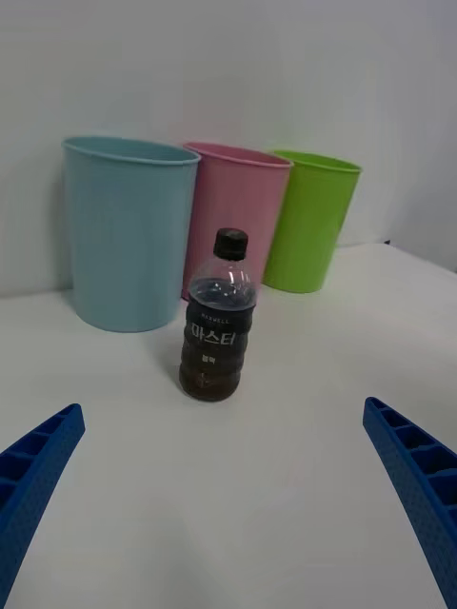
1. Quick check: the small PET bottle at pixel (219, 319) wider than 20 centimeters? Return a boolean.
False
2. The pink bin at pixel (235, 211) or the light blue bin at pixel (127, 230), which one's closer? Answer in a sentence.
Between the light blue bin at pixel (127, 230) and the pink bin at pixel (235, 211), the one that comes first in depth is the light blue bin.
3. Estimate the camera's range to the lime green bin at pixel (310, 221). Round it. Answer in a sentence.
In camera coordinates, the lime green bin at pixel (310, 221) has a depth of 62 centimeters.
4. Tell me how far into the scene the small PET bottle at pixel (219, 319) sits, measured from the camera. Round it. Answer in a sentence.
The image puts the small PET bottle at pixel (219, 319) at a depth of 35 centimeters.
